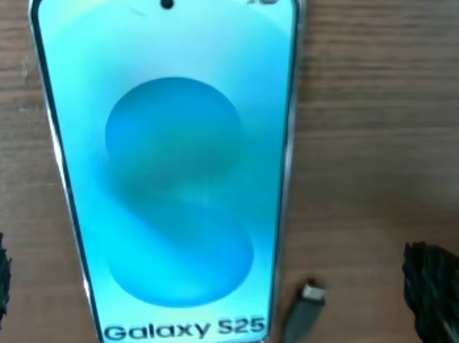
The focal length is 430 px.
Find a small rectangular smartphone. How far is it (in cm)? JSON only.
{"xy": [166, 54], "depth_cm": 11.6}
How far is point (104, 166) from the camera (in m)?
0.130
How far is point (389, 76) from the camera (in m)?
0.135
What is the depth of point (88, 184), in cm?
13.3
